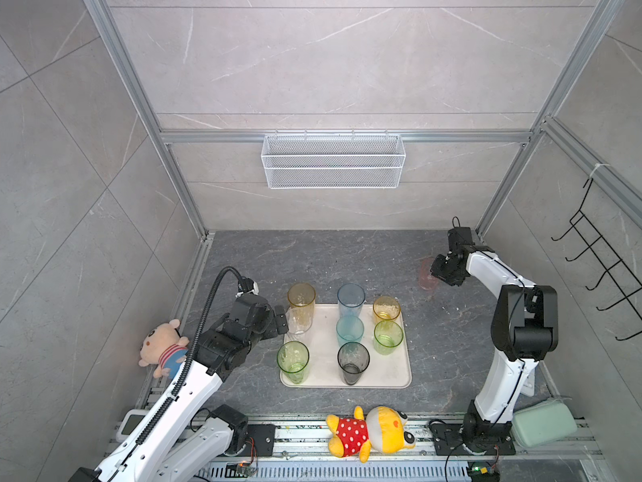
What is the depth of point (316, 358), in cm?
88.8
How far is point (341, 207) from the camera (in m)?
1.181
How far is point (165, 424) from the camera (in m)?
0.428
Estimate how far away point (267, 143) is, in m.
0.932
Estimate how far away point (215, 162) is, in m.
1.028
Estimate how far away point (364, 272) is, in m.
1.105
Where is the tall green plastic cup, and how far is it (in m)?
(293, 362), 0.851 m
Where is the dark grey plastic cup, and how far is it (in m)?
(354, 358), 0.719 m
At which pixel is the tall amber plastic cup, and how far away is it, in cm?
(301, 306), 85.2 cm
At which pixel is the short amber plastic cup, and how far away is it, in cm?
(385, 309), 97.1 cm
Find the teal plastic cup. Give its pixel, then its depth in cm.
(349, 328), 91.7 cm
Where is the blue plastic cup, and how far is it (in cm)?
(351, 296), 90.5 cm
